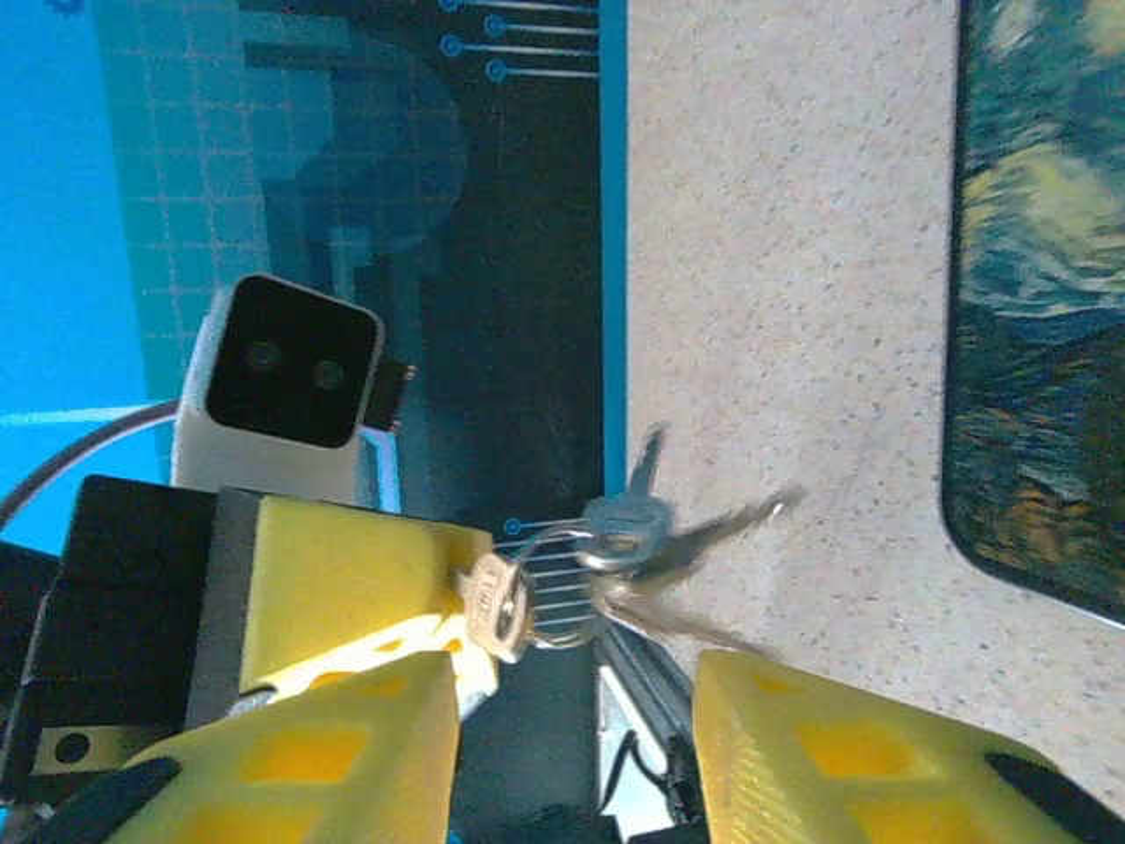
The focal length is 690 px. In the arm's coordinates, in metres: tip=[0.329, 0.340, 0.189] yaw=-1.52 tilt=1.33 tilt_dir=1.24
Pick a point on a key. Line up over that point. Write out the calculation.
Key: at (494, 589)
Where the gripper would land: (1098, 617)
Gap right in the picture ≈ -0.016 m
Gap up in the picture ≈ 0.009 m
Picture right, in the arm's axes = (cos(yaw), sin(yaw)) = (cos(-1.52), sin(-1.52)) = (0.051, -0.999)
Picture up, in the arm's axes = (-sin(yaw), cos(yaw)) = (0.999, 0.051)
Move = gap right × picture right + gap up × picture up = -0.016 × (0.051, -0.999) + 0.009 × (0.999, 0.051) = (0.008, 0.016) m
Goal = tip + move = (0.329, 0.340) + (0.008, 0.016) = (0.337, 0.356) m
Distance to move = √(0.008² + 0.016²) = 0.018 m
Already lined up (within 0.02 m)? 0.018 < 0.02, so yes
